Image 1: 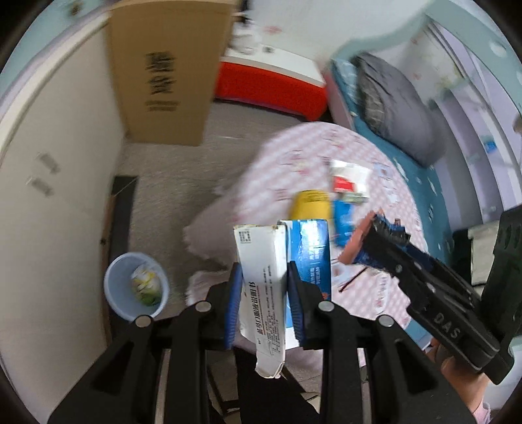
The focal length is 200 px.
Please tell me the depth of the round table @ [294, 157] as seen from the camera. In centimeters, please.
Roughly 36.6 centimeters
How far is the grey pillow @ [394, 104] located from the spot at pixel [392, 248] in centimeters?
Roughly 121.6 centimeters
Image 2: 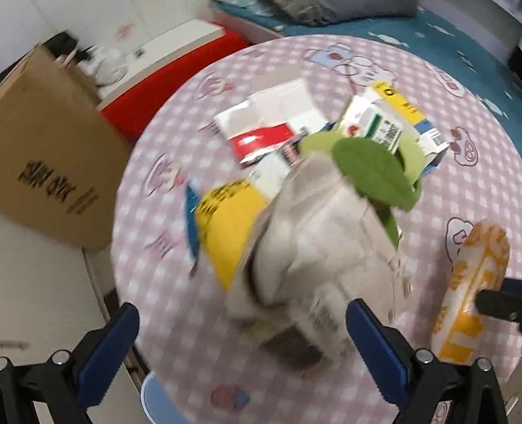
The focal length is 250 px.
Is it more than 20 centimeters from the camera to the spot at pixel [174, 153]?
Yes
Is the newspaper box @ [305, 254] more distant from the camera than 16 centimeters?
No
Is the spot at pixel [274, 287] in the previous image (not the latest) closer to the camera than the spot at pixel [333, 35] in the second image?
Yes
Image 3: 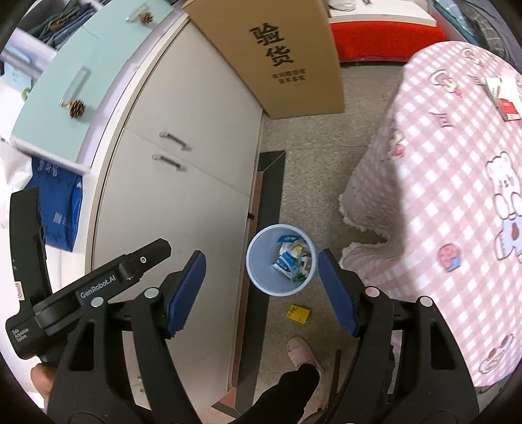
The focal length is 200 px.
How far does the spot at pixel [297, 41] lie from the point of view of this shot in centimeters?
Roughly 57.4 centimeters
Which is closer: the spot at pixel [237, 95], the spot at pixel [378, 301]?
The spot at pixel [378, 301]
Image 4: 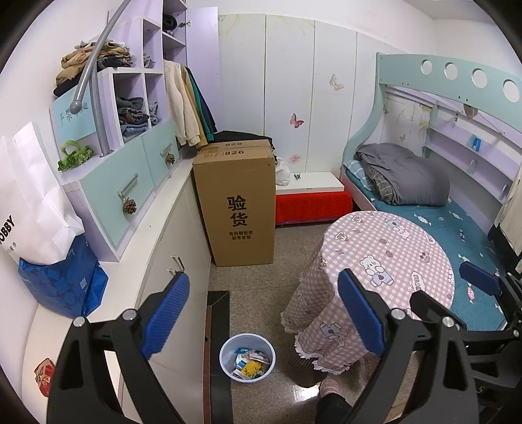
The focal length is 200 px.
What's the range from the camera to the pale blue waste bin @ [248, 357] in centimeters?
Roughly 87.6 centimeters
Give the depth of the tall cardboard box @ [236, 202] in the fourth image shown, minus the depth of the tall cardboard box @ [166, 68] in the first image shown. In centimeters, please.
61.6 centimeters
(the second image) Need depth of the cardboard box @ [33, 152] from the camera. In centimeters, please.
Roughly 48.3 centimeters
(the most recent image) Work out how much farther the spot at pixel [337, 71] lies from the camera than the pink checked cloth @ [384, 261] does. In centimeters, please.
Roughly 69.1 centimeters
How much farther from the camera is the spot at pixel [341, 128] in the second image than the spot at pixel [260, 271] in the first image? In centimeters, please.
4.9 centimeters
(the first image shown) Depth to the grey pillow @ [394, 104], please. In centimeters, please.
Roughly 84.3 centimeters
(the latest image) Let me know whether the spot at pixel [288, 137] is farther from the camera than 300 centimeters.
No
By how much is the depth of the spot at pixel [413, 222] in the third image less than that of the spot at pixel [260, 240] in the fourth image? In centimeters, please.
120.9 centimeters
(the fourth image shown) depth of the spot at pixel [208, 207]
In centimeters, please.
Roughly 115.2 centimeters
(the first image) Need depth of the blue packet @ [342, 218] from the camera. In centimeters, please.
Roughly 35.1 centimeters
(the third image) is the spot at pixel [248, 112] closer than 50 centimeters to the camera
No
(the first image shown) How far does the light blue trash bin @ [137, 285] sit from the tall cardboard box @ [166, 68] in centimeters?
Roughly 91.0 centimeters
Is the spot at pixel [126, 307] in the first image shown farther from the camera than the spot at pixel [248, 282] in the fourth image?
No
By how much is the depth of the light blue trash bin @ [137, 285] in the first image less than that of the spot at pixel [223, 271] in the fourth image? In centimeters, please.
70.9 centimeters
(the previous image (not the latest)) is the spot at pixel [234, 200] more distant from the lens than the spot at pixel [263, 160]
No
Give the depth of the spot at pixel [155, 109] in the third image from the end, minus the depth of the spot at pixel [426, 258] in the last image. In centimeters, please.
48.7 centimeters
